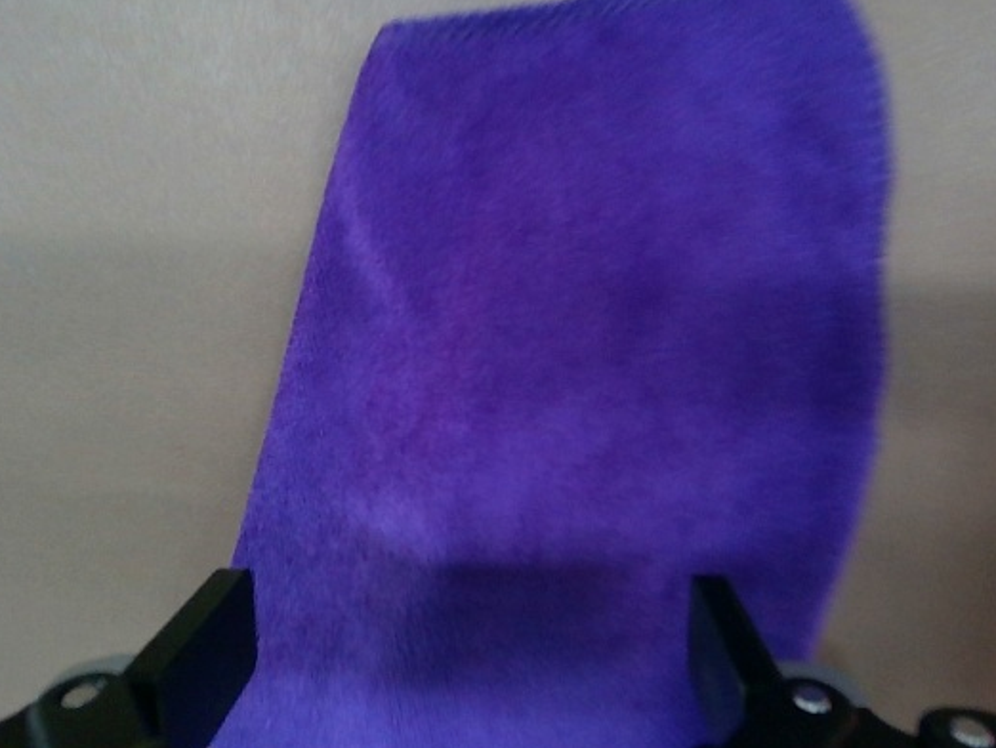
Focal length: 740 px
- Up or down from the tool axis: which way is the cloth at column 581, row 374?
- Up
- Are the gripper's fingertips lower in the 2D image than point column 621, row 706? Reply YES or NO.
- NO
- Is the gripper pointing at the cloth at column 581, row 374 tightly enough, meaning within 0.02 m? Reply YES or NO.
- NO
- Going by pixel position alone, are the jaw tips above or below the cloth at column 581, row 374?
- Below
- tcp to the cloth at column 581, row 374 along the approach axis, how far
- Approx. 2 cm
